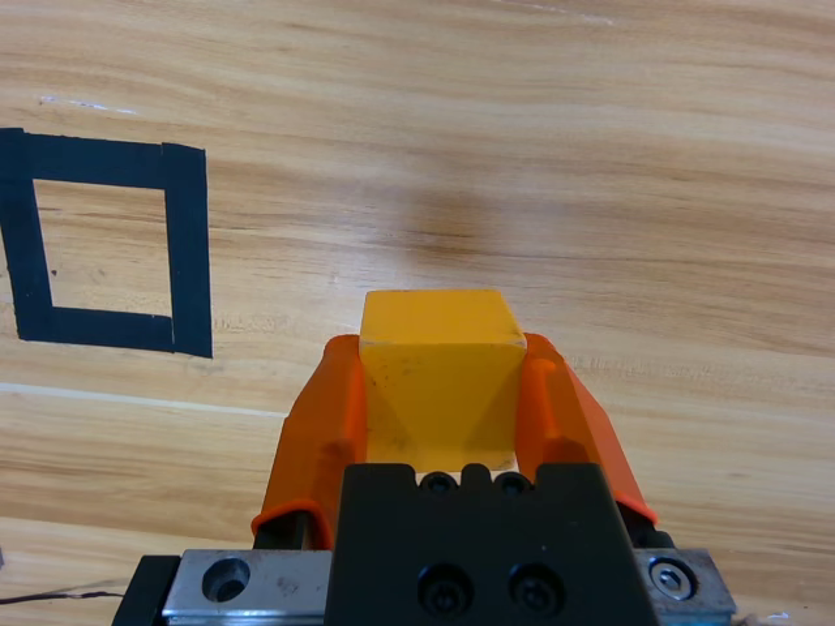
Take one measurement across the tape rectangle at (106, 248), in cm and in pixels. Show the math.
Physical size ≈ 10.0 cm
Opposite edges: (106, 141), (106, 344)
Size in the image = 344 - 141 = 203 px
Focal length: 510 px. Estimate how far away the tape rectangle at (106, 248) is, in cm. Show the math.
Depth = focal length * physical size / size in the image = 510 * 10.0 / 203 = 25.1 cm
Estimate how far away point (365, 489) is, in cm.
7.9
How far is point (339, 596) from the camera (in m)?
0.063
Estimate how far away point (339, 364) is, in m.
0.127
